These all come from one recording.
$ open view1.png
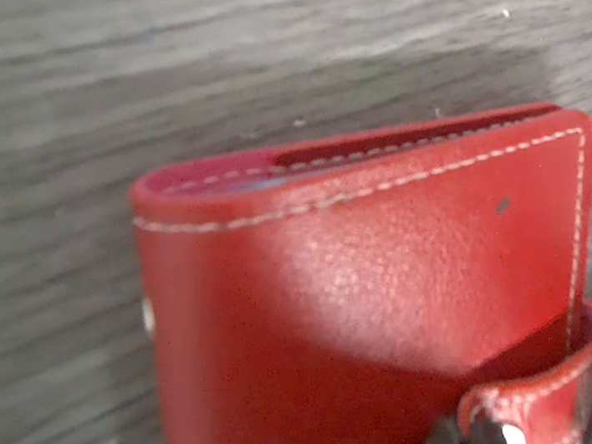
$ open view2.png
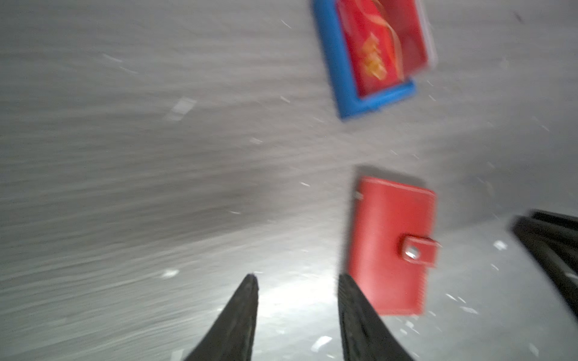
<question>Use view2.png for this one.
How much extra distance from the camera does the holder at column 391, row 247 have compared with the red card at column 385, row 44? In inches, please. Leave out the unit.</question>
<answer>1.1</answer>
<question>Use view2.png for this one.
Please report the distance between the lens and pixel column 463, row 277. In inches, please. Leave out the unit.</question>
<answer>8.0</answer>
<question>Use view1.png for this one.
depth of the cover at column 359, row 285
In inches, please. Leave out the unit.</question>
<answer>3.0</answer>
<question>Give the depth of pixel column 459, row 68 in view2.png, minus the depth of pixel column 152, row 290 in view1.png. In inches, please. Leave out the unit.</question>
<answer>5.6</answer>
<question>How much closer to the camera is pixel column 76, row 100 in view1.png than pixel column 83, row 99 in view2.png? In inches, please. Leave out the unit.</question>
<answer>2.6</answer>
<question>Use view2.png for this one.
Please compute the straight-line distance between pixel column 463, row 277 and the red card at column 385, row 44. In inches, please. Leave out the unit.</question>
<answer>8.7</answer>
